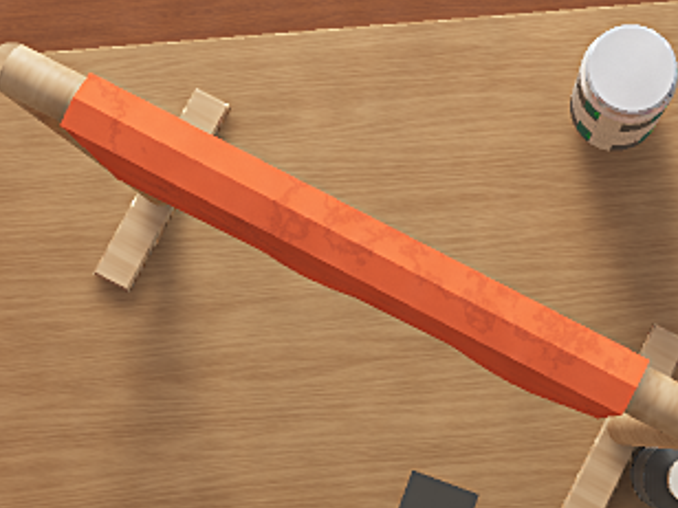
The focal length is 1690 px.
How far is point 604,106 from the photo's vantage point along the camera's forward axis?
115.3 cm

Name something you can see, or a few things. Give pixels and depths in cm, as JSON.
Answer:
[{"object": "jar", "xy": [624, 86], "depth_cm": 114.6}]

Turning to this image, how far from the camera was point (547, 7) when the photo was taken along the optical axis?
218.5cm

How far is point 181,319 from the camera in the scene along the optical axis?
129.8 centimetres

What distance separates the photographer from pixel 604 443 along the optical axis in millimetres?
1253

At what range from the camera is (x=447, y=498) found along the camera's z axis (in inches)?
49.88

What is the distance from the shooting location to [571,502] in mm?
1250
